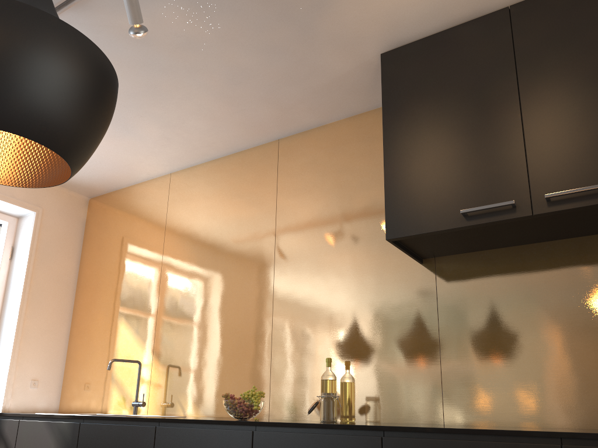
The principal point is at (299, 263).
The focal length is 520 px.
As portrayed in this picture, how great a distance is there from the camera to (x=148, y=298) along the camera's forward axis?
399cm

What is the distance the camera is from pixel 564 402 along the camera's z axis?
7.58ft

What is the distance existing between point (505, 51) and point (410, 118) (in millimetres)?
509

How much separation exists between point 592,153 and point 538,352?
0.93 m

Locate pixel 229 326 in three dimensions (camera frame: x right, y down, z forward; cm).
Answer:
(-47, 43, 348)

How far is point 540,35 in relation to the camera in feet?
7.53

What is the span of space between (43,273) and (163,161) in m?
1.42

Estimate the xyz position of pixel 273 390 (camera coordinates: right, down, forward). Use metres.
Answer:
(-0.16, 0.78, 3.16)

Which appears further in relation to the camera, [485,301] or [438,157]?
[485,301]

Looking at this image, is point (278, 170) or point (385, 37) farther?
point (278, 170)

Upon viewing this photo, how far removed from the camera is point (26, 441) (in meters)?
3.22

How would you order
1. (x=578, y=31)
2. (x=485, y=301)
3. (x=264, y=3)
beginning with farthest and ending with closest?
(x=485, y=301)
(x=264, y=3)
(x=578, y=31)

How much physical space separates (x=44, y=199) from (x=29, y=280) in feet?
2.38

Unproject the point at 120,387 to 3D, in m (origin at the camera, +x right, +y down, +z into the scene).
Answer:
(-1.36, 0.95, 3.91)

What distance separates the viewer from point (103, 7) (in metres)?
2.49

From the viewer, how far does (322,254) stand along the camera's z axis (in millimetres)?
3213

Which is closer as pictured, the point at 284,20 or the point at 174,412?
the point at 284,20

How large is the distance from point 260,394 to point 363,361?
23.9 inches

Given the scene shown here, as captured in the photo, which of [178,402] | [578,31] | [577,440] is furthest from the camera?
[178,402]

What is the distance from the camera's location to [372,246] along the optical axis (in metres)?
3.04

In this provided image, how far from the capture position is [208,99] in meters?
3.21

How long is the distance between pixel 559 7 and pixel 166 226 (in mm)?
2963

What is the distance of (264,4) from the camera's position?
2449mm
